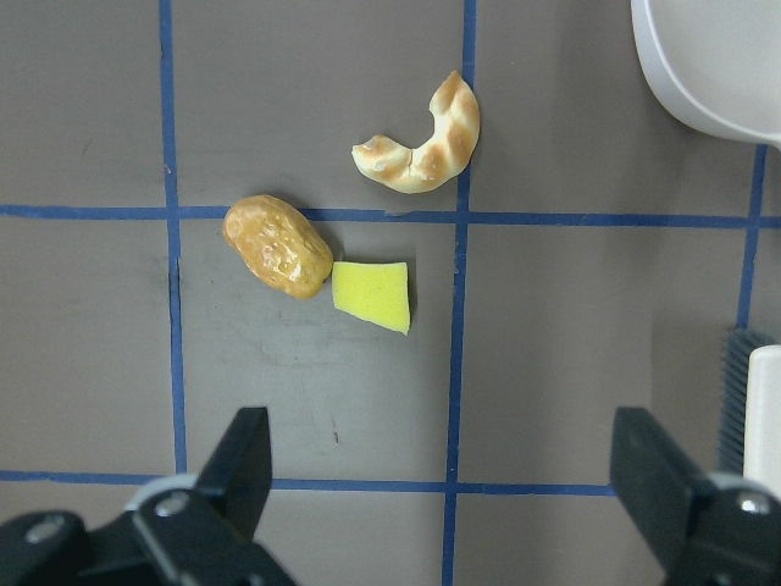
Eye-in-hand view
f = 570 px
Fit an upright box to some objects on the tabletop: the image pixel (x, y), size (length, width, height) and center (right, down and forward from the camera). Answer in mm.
- curved croissant: [454, 109], [104, 62, 23], [28, -115, 447] mm

